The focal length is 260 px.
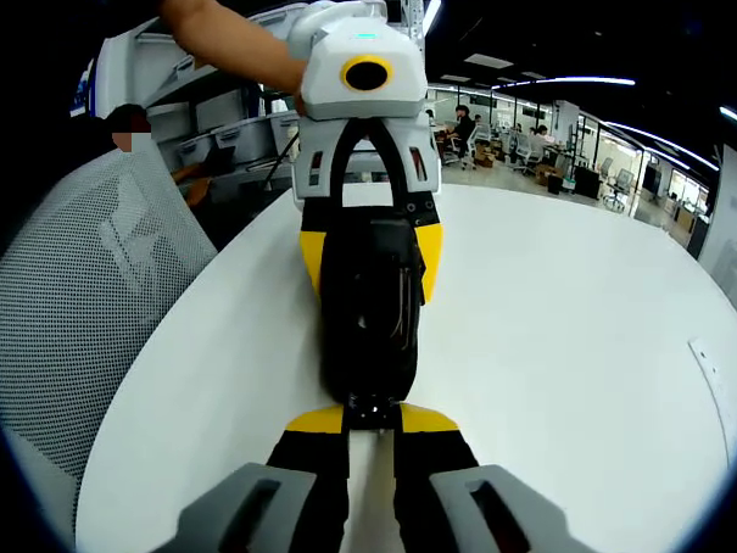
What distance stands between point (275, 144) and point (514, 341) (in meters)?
1.321

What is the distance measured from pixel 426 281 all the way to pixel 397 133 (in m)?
0.101

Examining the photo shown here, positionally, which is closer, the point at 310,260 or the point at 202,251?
the point at 310,260

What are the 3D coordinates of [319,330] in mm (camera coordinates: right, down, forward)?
(-35, 38, 178)

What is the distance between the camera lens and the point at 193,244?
10.38 inches

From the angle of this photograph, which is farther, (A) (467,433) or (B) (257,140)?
(B) (257,140)

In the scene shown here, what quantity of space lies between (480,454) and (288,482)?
0.100 meters

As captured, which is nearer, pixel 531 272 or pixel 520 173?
pixel 531 272

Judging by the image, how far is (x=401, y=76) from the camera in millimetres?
114

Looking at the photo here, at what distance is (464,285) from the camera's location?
21.3cm

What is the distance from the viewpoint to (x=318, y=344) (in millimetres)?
168

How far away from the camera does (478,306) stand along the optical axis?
0.625ft

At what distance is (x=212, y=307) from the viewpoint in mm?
202

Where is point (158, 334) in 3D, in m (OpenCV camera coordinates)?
(-0.190, 0.050, 0.172)

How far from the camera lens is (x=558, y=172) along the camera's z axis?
334.7cm

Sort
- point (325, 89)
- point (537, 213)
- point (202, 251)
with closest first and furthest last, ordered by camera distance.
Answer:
point (325, 89)
point (202, 251)
point (537, 213)

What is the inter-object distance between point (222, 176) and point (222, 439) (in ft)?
3.885

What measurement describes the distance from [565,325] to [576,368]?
1.74 inches

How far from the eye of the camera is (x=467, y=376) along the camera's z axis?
140 mm

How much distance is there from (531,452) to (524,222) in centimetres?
33.3

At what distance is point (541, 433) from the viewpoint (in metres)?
0.100

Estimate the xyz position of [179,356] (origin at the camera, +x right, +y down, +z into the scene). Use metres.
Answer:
(-0.148, 0.061, 0.154)

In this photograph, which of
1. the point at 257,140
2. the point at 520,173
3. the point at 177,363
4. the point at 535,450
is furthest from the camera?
the point at 520,173
